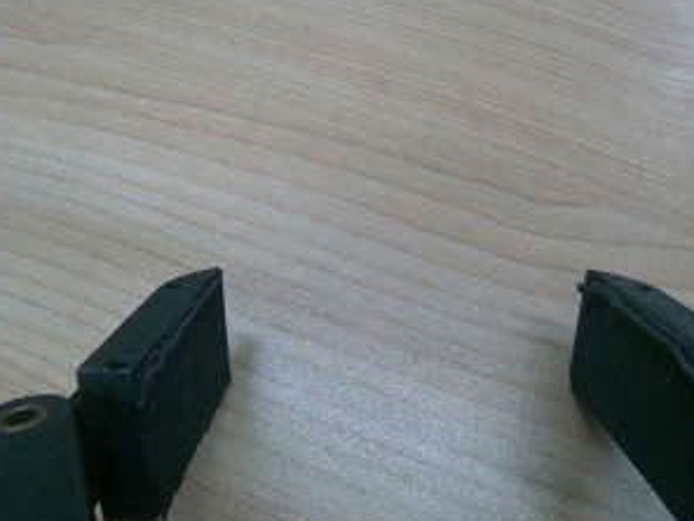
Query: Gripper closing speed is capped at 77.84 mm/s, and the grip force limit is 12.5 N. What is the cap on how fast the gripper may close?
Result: The gripper's closing speed is capped at 77.84 mm/s.
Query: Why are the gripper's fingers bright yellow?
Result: They aren't yellow; they're black.
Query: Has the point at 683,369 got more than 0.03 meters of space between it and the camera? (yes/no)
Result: yes
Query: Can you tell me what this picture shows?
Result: Two dark gripper fingers are held apart over a bare, light wood-grain surface.
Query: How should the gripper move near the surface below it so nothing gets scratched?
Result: Slowly, without pressing or dragging.
